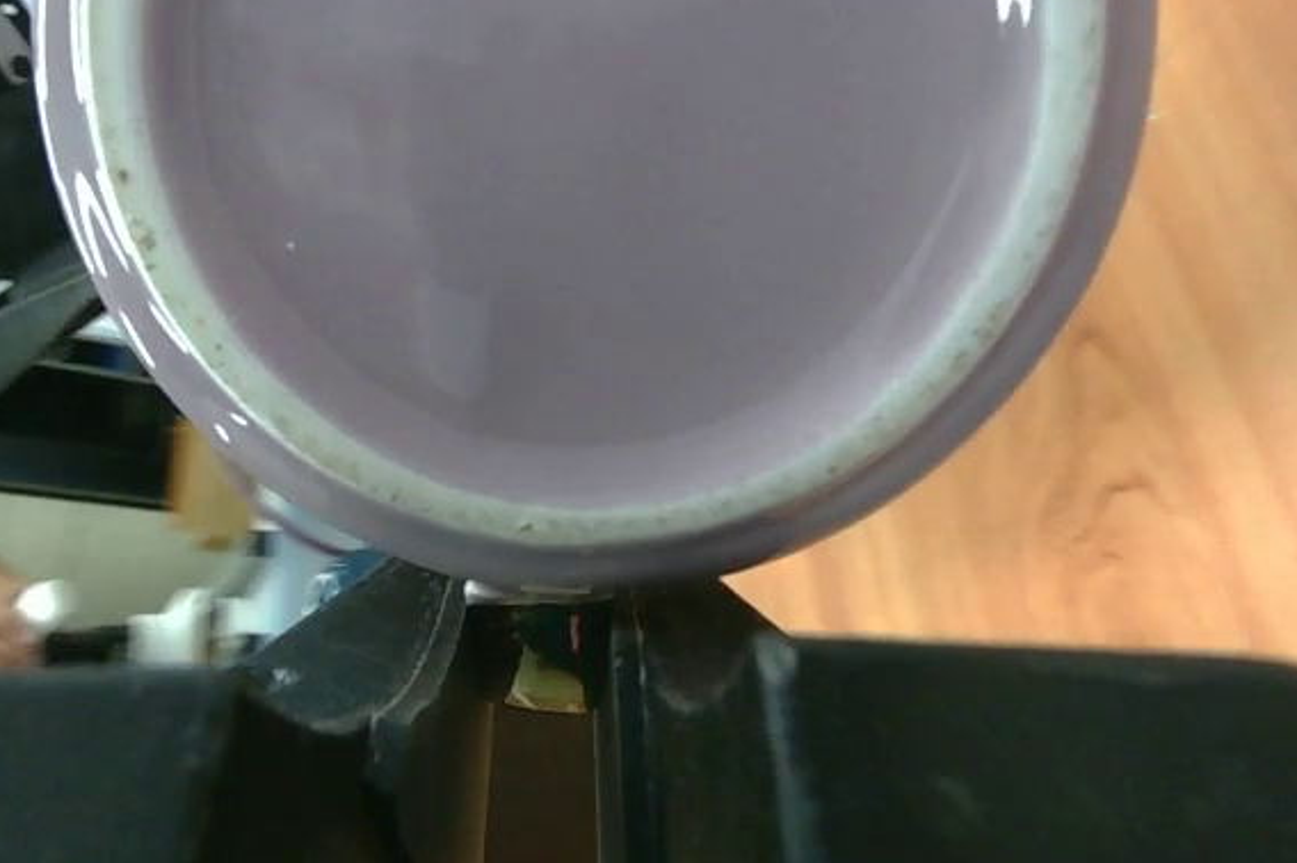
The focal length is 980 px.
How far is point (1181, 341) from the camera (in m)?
0.230
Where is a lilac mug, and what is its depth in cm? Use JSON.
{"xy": [594, 135], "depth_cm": 8.8}
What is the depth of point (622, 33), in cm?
8.7
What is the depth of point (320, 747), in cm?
4.6
